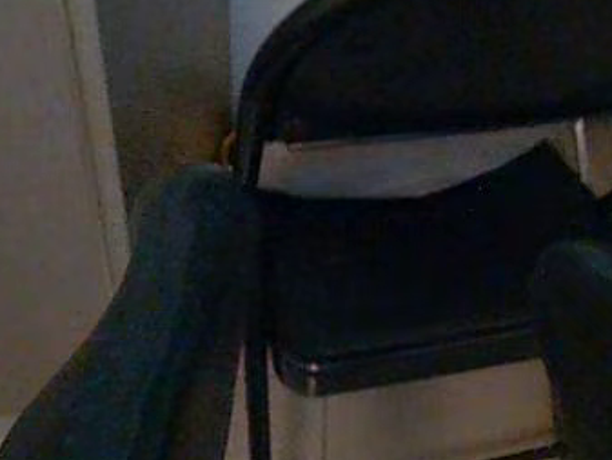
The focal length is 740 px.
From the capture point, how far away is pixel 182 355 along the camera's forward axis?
0.07 m

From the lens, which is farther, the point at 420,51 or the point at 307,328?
the point at 307,328

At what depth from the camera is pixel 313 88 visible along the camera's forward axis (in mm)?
467

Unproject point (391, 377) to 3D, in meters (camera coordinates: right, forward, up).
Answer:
(0.073, 0.635, -0.125)

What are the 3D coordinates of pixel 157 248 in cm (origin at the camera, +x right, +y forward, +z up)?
(-1.6, 8.2, -0.2)

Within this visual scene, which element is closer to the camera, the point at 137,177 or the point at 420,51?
the point at 420,51

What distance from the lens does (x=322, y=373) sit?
620 millimetres

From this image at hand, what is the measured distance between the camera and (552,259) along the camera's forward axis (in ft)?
0.33

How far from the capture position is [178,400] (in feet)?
0.21

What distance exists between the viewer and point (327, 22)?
0.41 meters

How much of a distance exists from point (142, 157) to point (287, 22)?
0.26m

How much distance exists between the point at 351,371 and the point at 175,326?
56.7cm

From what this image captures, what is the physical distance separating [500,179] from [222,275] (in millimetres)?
734

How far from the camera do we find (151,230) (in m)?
0.09

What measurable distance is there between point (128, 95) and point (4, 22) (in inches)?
4.29

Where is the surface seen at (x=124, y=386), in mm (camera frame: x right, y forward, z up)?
(-15, 65, -13)

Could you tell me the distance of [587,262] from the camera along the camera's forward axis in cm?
8.9

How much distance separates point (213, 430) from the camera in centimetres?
7.9

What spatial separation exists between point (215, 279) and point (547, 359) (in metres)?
0.05

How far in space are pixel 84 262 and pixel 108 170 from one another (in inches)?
4.71
